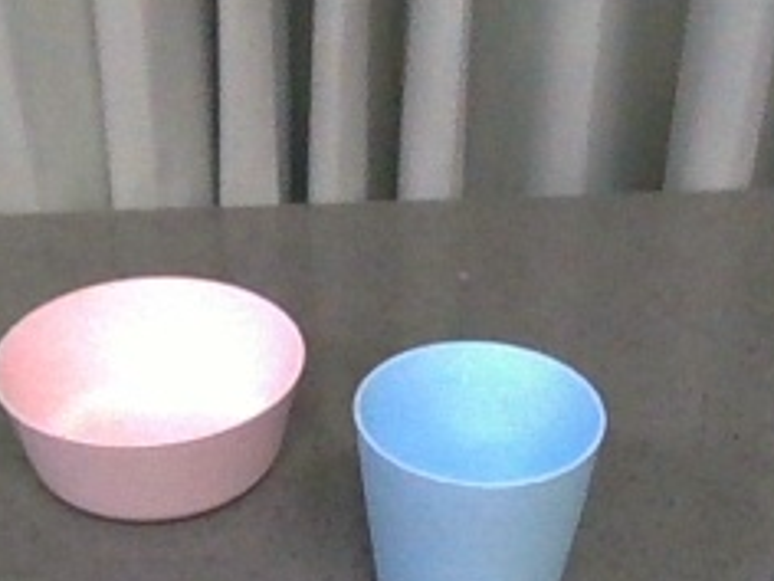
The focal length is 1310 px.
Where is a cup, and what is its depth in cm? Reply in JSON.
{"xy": [477, 431], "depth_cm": 44.7}
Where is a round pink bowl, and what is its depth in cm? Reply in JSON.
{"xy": [142, 388], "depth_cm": 56.0}
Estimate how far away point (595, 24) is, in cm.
67.9
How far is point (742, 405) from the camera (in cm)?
55.8
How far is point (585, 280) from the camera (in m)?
0.657
